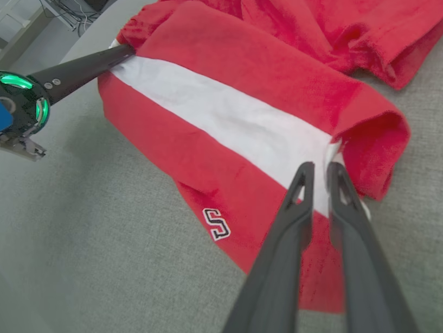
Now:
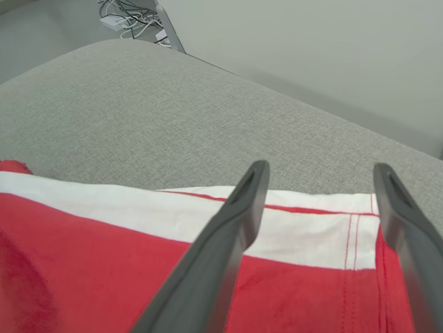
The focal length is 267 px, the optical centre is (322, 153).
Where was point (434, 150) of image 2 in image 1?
out of view
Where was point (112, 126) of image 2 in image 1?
out of view
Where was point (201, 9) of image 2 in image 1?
out of view
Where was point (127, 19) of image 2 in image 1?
hidden
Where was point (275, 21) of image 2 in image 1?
out of view
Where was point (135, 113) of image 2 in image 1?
out of view
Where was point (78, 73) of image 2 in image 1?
[124, 6]
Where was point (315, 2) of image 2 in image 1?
out of view
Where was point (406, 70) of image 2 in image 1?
out of view
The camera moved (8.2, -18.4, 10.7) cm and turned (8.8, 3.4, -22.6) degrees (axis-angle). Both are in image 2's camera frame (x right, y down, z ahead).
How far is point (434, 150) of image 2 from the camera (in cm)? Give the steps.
Same point in image 1: out of view, so can't triangulate
Estimated depth ≈ 54.0 cm
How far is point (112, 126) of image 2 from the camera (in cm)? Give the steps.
Same point in image 1: out of view, so can't triangulate
Estimated depth ≈ 26.0 cm
